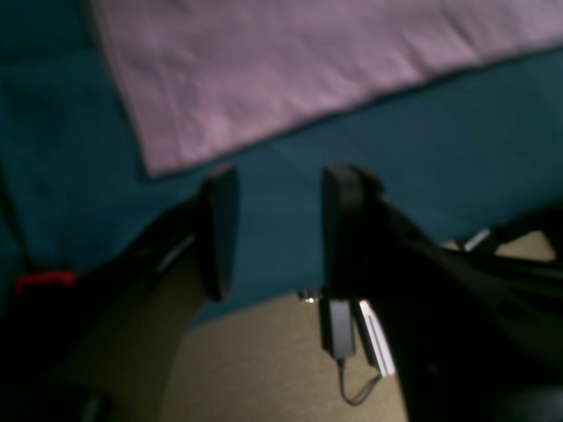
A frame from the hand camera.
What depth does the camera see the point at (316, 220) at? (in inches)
Close to 8.2 inches.
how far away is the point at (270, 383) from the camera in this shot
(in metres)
Roughly 1.045 metres from the viewpoint.
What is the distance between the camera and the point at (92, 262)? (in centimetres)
19.7 centimetres, roughly.
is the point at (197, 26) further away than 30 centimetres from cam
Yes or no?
No.
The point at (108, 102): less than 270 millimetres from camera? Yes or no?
Yes.
